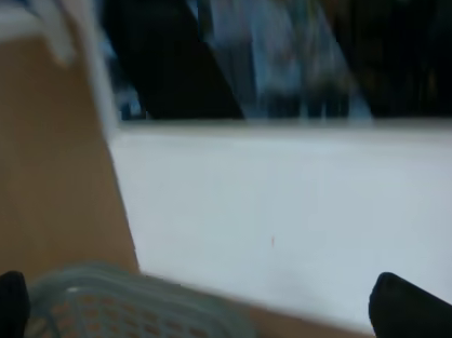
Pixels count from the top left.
how far is the grey basket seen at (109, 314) in front of gripper along the direction its pointing
Give it in cm. Answer in a sentence.
That'd be 26.2 cm.
Where does the grey basket sit laterally compared with the fingertips (cm)? Answer in a sentence.
It comes to 12.2 cm to the left.
My hand camera: how far up or down to the grey basket from my aim (cm)? Answer in a sentence.
Offset is 31.0 cm down.
